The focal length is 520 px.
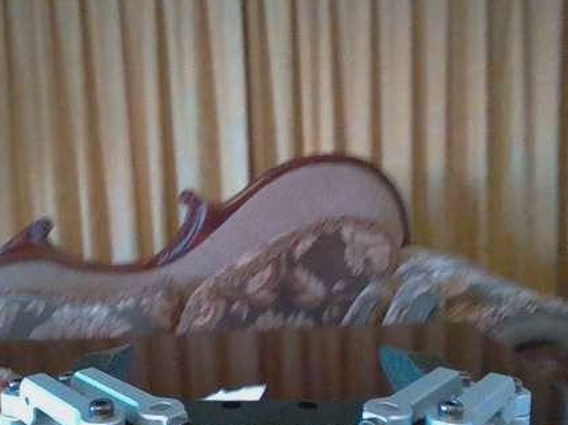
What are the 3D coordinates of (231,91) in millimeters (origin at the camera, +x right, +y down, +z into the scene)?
(-242, -553, 2393)

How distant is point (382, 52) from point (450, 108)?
16.37 inches

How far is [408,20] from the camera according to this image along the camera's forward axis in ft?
8.213

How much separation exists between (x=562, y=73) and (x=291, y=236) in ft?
5.469

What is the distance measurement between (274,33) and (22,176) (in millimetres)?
1356

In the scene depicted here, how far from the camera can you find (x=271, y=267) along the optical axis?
5.551 feet

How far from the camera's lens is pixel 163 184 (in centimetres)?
243.0

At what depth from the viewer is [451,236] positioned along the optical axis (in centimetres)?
260.2

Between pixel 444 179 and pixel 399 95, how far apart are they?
0.455 m

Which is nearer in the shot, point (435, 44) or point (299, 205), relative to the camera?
point (299, 205)

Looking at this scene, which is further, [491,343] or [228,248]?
[228,248]

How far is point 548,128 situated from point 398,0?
92.8 cm

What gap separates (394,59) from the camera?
8.240ft

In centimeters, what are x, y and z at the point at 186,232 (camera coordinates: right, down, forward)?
(-36.9, 7.5, 194.1)

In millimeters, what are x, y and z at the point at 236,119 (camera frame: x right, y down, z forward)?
(-218, -426, 2396)

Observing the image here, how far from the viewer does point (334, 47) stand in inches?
98.08

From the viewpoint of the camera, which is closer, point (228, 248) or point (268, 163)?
point (228, 248)

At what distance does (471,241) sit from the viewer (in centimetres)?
259.7

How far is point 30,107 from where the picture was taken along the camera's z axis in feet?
7.675

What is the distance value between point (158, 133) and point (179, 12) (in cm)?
55.5

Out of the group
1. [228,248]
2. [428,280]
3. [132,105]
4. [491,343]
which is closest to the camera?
[491,343]

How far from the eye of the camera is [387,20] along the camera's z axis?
8.196ft

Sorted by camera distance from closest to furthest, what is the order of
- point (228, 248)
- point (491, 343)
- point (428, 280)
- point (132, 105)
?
point (491, 343)
point (428, 280)
point (228, 248)
point (132, 105)
